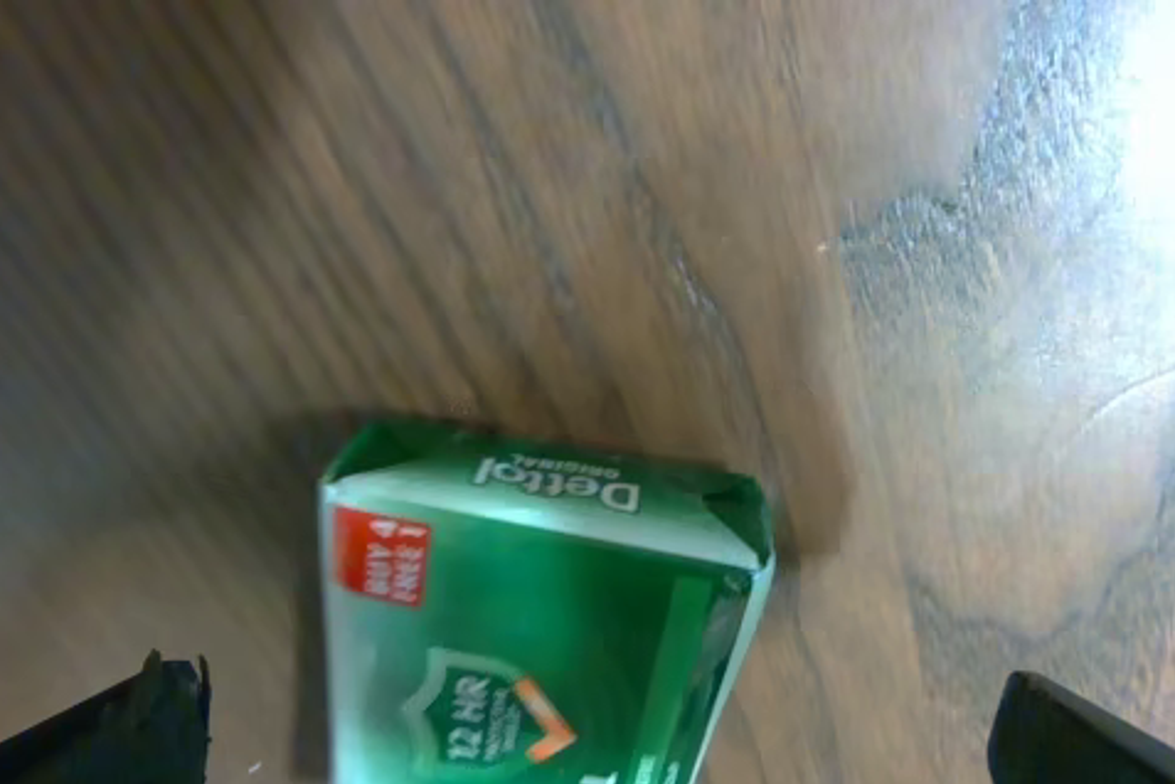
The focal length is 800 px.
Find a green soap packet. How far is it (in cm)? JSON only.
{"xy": [550, 570], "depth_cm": 9.5}
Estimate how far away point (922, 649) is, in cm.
12.8
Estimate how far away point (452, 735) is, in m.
0.10
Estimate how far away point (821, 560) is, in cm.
12.2
